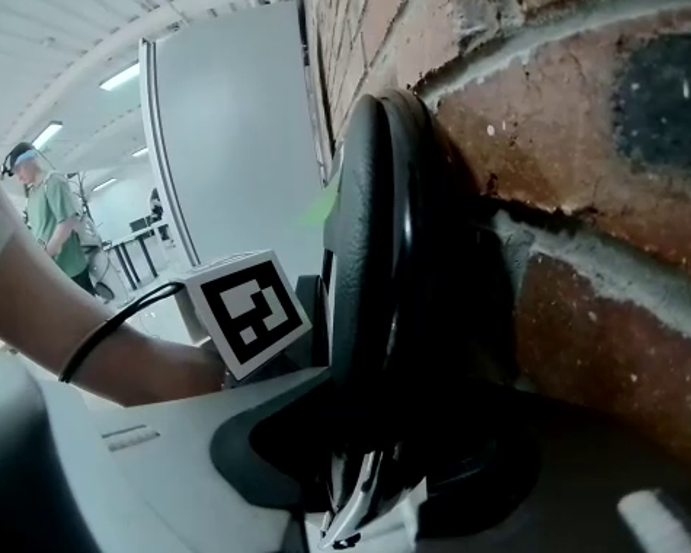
> distance point (505,185) and the point @ (371,261)
Roughly is fine.
5 centimeters
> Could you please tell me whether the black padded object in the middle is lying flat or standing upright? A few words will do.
Standing upright on edge
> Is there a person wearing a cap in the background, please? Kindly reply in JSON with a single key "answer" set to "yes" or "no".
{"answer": "yes"}
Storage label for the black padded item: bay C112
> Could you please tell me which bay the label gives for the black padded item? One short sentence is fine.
The label gives bay C112.
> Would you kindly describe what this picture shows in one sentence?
A wrist or gripper camera view shows a black padded object beside a brick wall, with a forearm and a white cube bearing a black-and-white marker on the left, and a person in a green top in the bright room behind.
> What is the distance between the camera and point (278,332)? Roughly is fine.
14 centimeters
> Tell me the distance from the camera to point (525,331). Roughly is fine.
6 centimeters
